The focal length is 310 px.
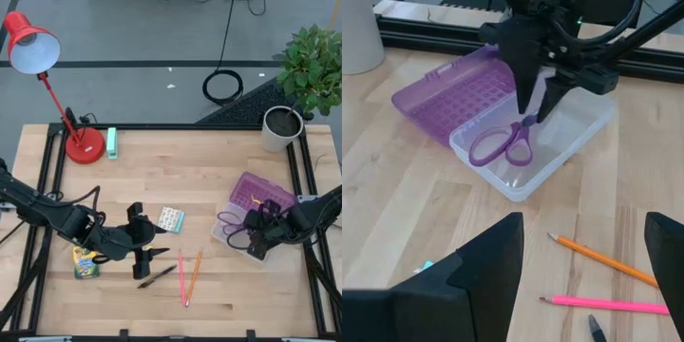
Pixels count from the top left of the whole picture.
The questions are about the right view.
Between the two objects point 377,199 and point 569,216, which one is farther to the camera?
point 377,199

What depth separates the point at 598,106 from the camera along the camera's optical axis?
47.3 centimetres

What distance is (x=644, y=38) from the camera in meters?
0.47

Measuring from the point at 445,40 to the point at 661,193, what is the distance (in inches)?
19.02

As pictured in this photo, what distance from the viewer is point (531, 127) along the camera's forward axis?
18.18 inches

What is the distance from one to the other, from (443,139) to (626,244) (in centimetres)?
28.8

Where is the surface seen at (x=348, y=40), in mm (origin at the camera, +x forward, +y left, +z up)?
(536, 259, 210)

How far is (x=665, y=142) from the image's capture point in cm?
43.5

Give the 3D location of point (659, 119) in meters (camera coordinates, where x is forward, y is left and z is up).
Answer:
(0.466, -0.234, 0.083)

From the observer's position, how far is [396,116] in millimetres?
507

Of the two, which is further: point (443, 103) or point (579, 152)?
point (443, 103)

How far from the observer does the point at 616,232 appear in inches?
13.95

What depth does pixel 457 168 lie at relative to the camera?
1.425 ft

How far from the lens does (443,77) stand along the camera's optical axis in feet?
1.67

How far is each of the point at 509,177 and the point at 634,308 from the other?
21.8cm

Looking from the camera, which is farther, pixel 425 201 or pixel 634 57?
pixel 634 57

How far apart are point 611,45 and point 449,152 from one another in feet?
1.07

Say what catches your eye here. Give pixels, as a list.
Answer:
- clear case [566,142]
